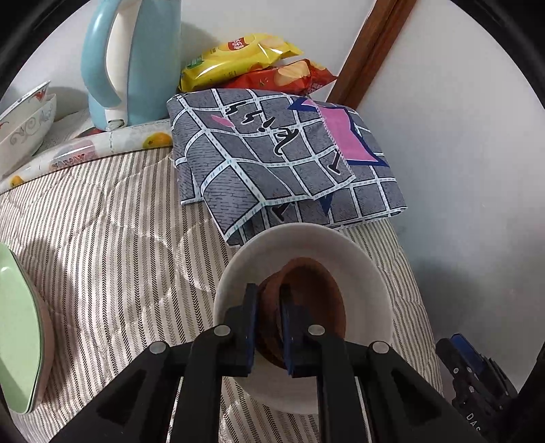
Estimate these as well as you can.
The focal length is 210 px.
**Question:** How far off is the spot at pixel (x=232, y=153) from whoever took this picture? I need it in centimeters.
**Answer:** 15.0 cm

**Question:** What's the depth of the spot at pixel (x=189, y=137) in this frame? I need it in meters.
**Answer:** 0.154 m

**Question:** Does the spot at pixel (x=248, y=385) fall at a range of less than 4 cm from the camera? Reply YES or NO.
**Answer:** NO

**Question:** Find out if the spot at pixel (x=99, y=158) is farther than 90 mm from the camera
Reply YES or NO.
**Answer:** YES

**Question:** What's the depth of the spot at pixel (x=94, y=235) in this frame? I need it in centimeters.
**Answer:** 14.6 cm

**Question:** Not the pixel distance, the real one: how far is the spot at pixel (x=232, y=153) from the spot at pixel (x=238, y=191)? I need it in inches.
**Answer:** 1.5 in

